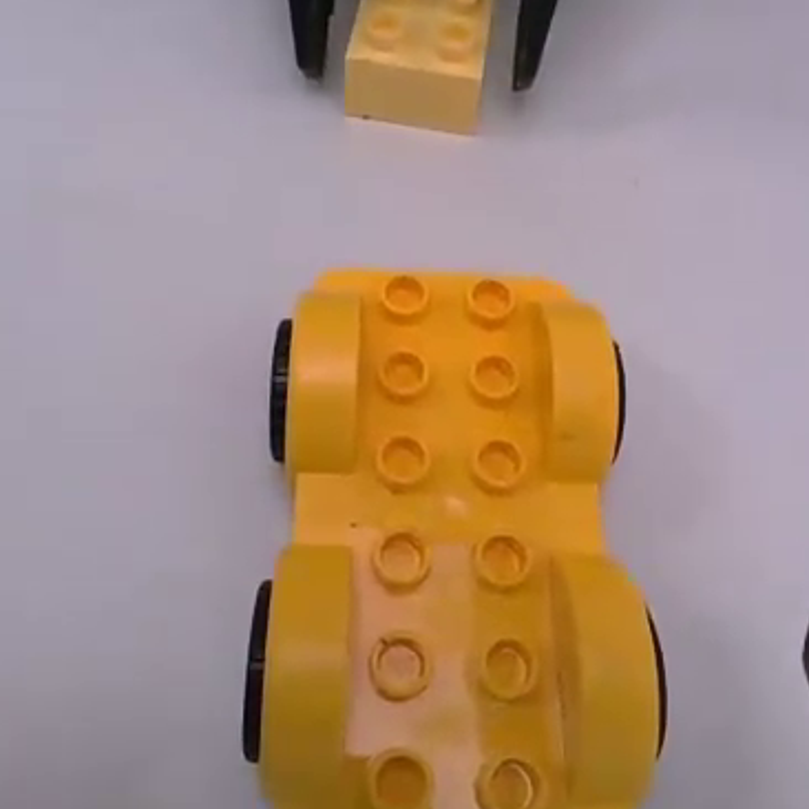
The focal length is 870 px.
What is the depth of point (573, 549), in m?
0.140
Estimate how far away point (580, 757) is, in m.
0.119
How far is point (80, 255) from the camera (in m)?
0.190
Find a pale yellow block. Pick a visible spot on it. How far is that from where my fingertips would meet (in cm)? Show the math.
Where the fingertips would meet: at (389, 626), depth: about 9.5 cm
Pale yellow block: at (416, 49), depth: about 20.2 cm
Ahead = object depth - fingertip depth = 20.2 - 9.5 = 10.7 cm
Right of the fingertips: about 0.7 cm
Down from the fingertips: about -9.5 cm
Straight-line distance = sqrt(ahead^2 + right^2 + down^2) = sqrt(10.7^2 + 0.7^2 + (-9.5)^2) = 14.3 cm
